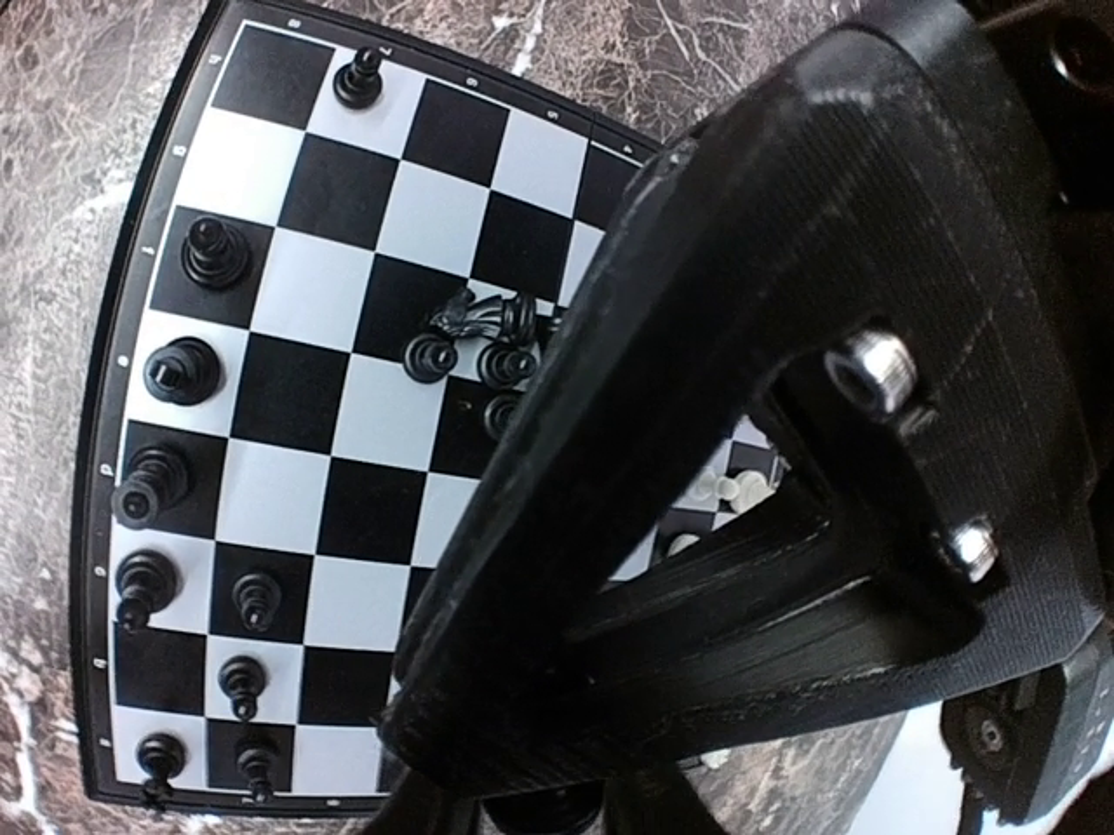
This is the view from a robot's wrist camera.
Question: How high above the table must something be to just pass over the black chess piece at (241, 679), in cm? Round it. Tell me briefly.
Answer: Its top is 4 centimeters up.

